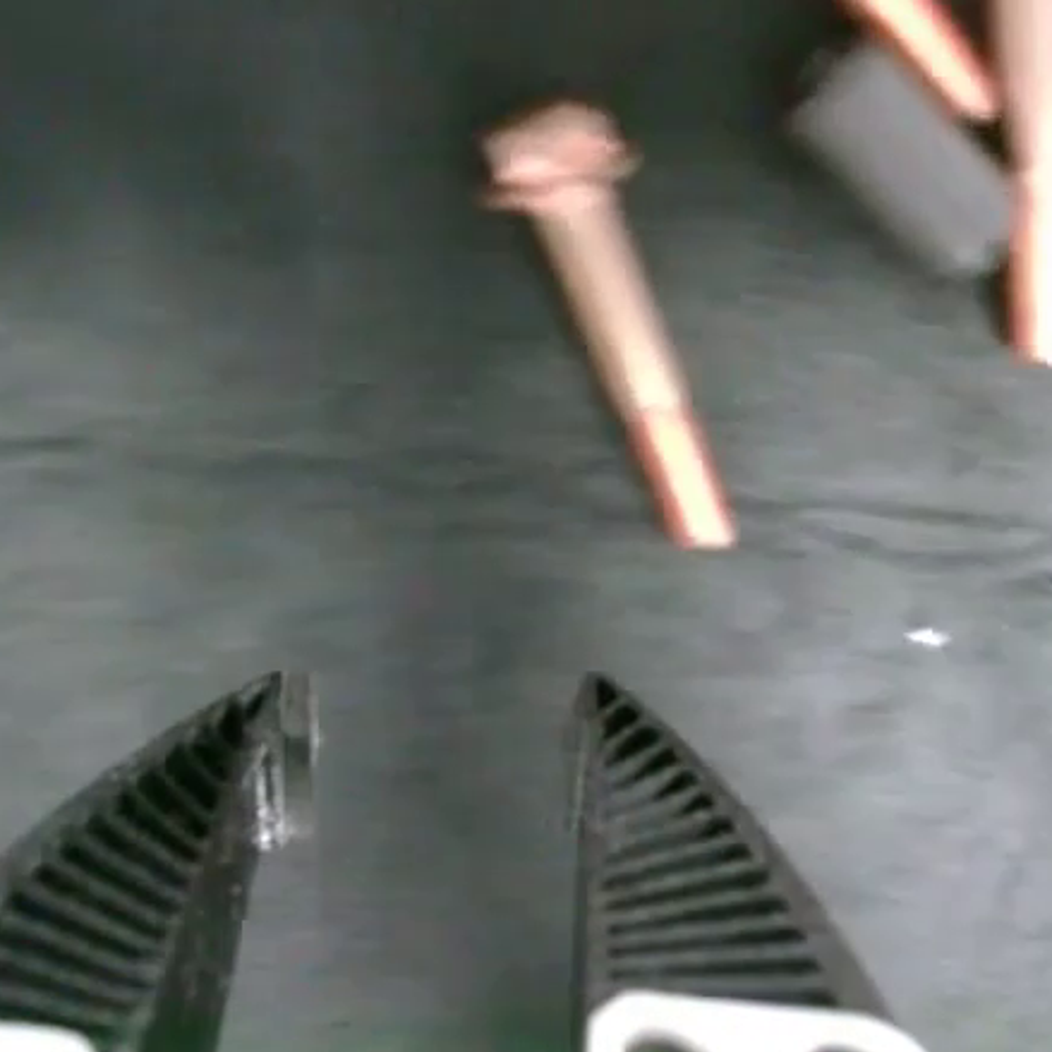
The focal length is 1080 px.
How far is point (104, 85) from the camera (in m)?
0.16
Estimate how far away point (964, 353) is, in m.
0.18
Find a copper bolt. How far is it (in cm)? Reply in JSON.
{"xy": [612, 336], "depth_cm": 17.2}
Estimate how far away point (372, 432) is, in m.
0.18
